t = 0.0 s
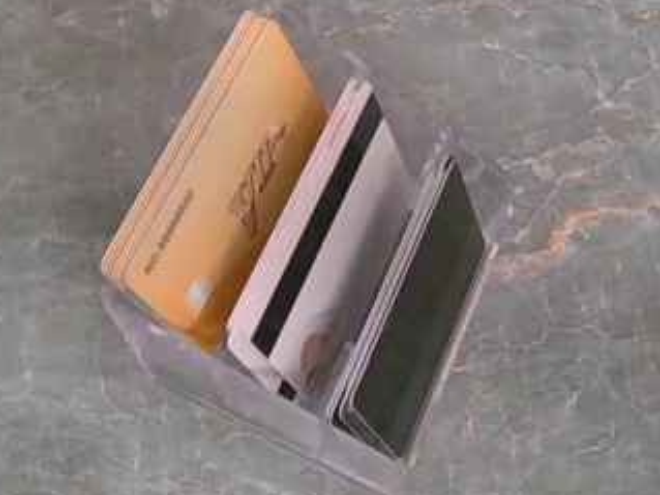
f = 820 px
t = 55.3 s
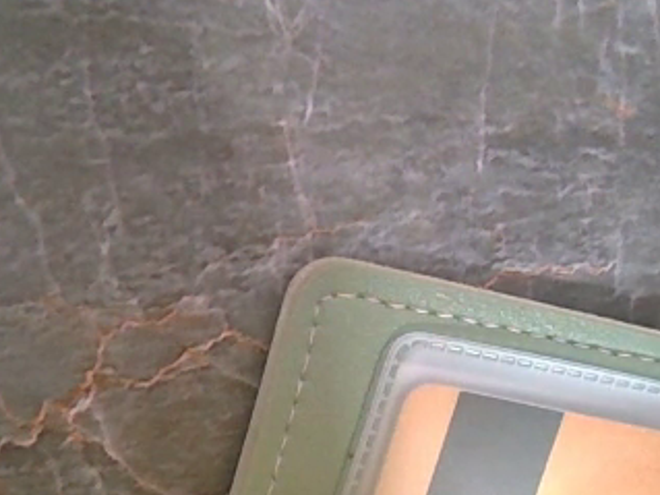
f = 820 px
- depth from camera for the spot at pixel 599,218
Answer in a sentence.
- The depth of the spot at pixel 599,218 is 9.6 centimetres.
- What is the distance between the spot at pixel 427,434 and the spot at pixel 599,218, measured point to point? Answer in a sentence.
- The actual distance between the spot at pixel 427,434 and the spot at pixel 599,218 is close to 3.2 centimetres.
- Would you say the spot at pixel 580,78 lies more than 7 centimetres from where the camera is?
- Yes
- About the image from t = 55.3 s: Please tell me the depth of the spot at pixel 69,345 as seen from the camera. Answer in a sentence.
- Seen from the camera, the spot at pixel 69,345 lies at a depth of 7.9 centimetres.
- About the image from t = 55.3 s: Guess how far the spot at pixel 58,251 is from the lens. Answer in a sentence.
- Looking through the camera, the spot at pixel 58,251 is about 7.6 centimetres away.
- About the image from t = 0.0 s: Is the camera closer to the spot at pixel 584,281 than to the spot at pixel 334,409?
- No
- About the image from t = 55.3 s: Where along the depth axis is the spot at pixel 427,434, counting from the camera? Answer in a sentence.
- The z-distance from the camera to the spot at pixel 427,434 is 9.2 centimetres.
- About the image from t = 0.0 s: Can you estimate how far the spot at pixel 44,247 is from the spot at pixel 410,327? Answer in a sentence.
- distance from the spot at pixel 410,327 to the spot at pixel 44,247 is roughly 12.0 centimetres
